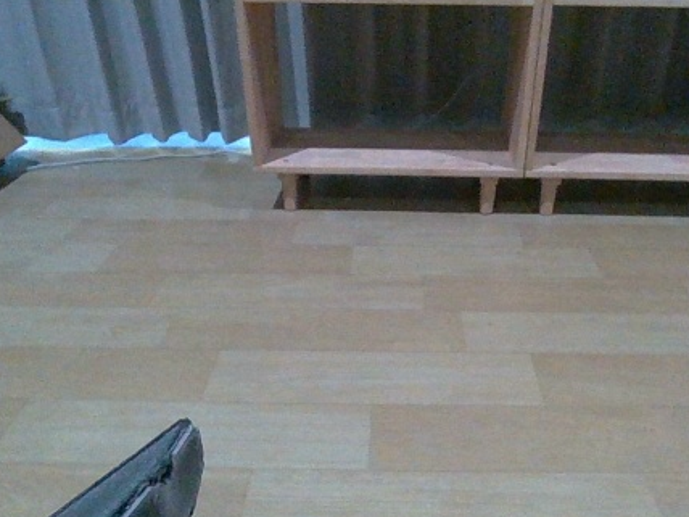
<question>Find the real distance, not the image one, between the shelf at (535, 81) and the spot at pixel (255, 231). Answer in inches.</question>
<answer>26.6 in</answer>
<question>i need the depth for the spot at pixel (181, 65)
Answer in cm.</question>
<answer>186.6 cm</answer>
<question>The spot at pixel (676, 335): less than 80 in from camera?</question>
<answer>Yes</answer>
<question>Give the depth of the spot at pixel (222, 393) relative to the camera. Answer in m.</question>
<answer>0.921 m</answer>
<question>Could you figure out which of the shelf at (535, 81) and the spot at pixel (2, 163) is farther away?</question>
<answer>The spot at pixel (2, 163)</answer>
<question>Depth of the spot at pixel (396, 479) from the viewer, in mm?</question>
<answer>764 mm</answer>
